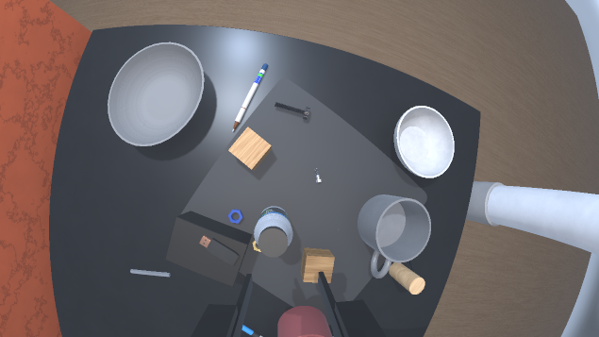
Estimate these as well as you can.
- Estimate how much forward motion is left before the fingertips draw even with the bottle @ [273, 235]. Say it as you would aloud.
- Four inches
- Shift the hand to face the nut @ [231, 217]: how much over and up or down? Say it as you would aloud.
- Three inches left, zero inches up
- For the block @ [250, 148], what's the left/right correction for the gripper? Say it as you would aloud.
- Two inches left
